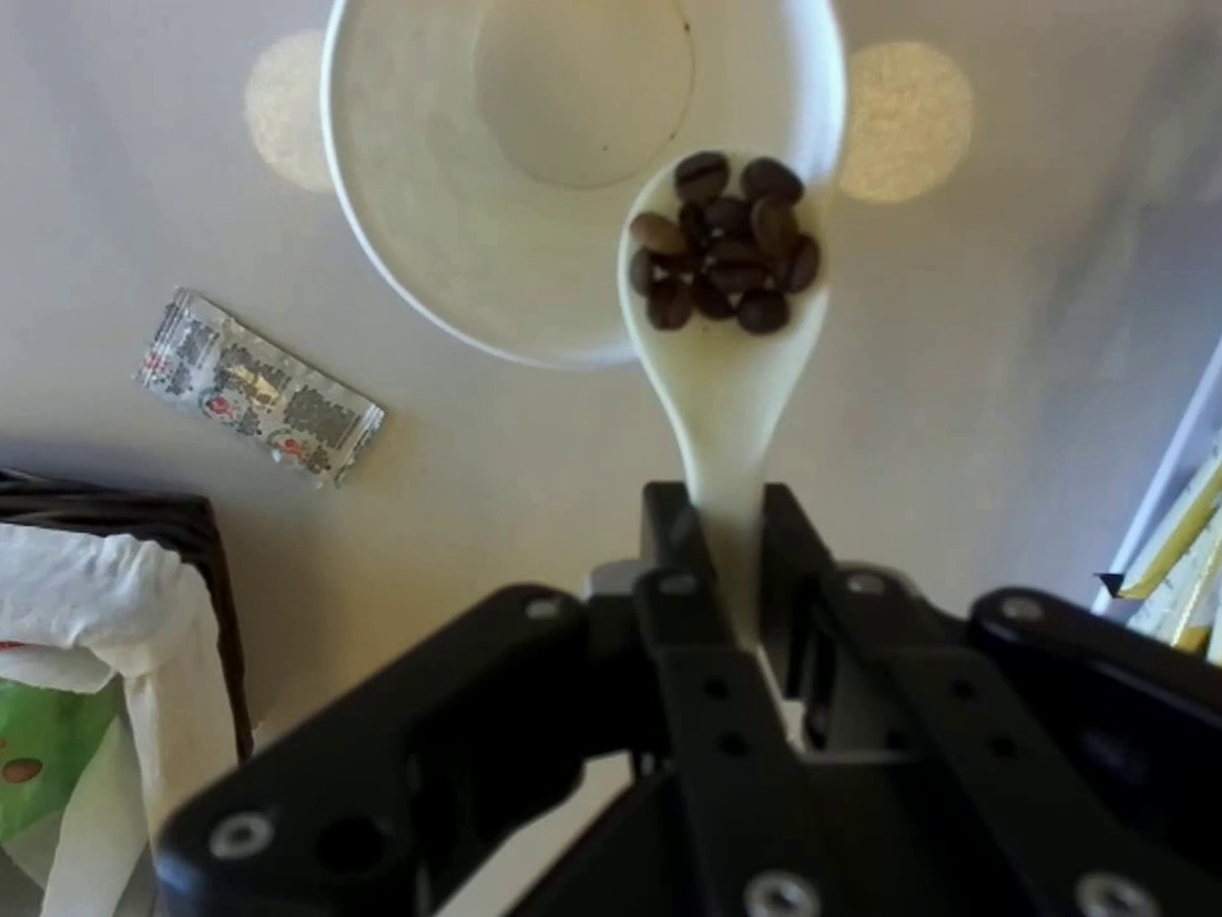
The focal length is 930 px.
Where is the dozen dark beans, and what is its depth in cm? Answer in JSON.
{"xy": [737, 260], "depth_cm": 15.6}
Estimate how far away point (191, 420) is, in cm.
31.1
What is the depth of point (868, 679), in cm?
10.6
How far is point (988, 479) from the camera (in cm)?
31.5
